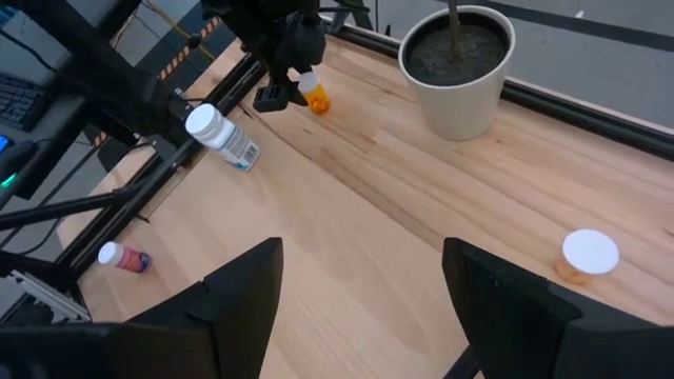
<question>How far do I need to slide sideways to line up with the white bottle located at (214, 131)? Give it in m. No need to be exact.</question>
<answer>It comes to 0.14 m to the left.</answer>
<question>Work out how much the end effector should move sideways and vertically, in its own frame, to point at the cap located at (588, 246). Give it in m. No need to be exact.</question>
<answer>The sideways and vertical offset from the gripper's axis to the cap located at (588, 246) is 0.24 m to the right and 0.11 m down.</answer>
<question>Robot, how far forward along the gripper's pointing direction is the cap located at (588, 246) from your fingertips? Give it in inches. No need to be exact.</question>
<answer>8 in.</answer>
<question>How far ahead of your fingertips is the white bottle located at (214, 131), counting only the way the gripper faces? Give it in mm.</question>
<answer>The white bottle located at (214, 131) is 277 mm ahead.</answer>
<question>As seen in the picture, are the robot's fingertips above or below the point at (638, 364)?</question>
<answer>The robot's fingertips appear above the point at (638, 364) in the picture.</answer>
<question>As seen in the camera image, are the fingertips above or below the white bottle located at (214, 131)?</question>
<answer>In the camera image, the fingertips are below the white bottle located at (214, 131).</answer>
